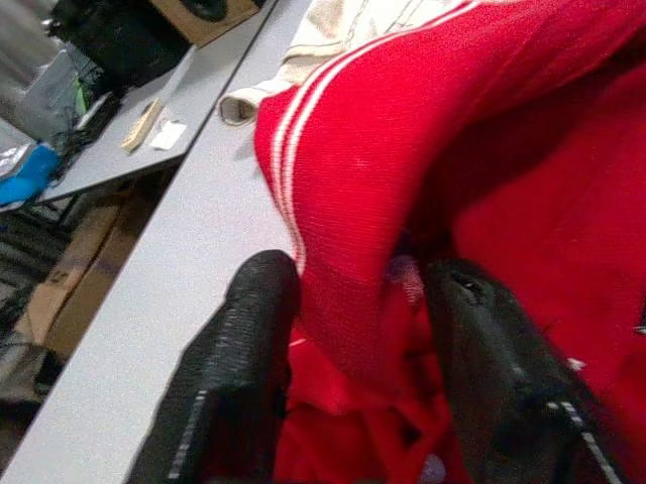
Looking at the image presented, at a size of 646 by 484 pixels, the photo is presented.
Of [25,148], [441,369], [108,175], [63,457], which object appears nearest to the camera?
[441,369]

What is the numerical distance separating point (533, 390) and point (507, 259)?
58 millimetres

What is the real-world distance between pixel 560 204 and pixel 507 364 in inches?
2.45

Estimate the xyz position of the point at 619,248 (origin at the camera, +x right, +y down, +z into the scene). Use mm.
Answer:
(70, 2, 97)

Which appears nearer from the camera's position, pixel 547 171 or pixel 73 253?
pixel 547 171

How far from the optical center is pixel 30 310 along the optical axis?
1.063 meters

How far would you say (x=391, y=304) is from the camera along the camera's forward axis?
96 mm

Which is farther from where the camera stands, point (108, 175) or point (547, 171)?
point (108, 175)

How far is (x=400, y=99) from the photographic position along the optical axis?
8.2 cm

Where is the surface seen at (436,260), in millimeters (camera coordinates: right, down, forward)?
(25, 4, 93)

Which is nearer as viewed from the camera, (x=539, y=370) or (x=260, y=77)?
(x=539, y=370)

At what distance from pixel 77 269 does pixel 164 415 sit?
1.176m

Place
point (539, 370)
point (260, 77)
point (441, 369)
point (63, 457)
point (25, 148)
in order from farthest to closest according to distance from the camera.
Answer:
point (25, 148)
point (260, 77)
point (63, 457)
point (441, 369)
point (539, 370)

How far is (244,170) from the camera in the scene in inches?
17.56

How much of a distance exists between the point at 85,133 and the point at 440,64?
44.49 inches

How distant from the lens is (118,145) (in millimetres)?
852

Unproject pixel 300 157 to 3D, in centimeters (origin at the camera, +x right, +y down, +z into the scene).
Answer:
(-0.6, -1.9, 9.3)

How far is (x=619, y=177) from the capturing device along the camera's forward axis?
0.099 m

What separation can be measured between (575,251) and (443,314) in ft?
0.147

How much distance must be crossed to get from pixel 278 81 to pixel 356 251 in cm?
37.3

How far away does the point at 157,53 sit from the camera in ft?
2.937

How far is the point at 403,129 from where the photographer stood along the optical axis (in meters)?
0.079

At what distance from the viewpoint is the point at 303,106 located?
104mm
